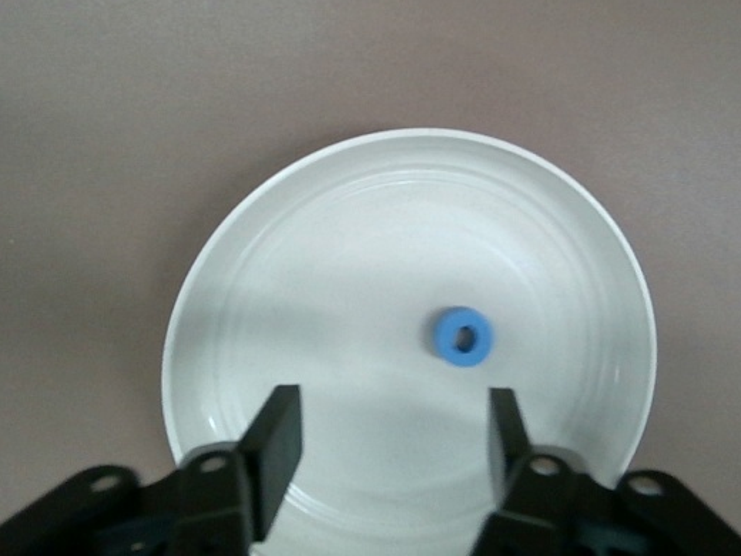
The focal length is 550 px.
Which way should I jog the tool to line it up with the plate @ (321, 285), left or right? left
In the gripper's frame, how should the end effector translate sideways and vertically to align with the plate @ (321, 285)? left 3.5 centimetres, up 2.3 centimetres
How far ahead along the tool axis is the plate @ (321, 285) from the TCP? around 6.9 centimetres
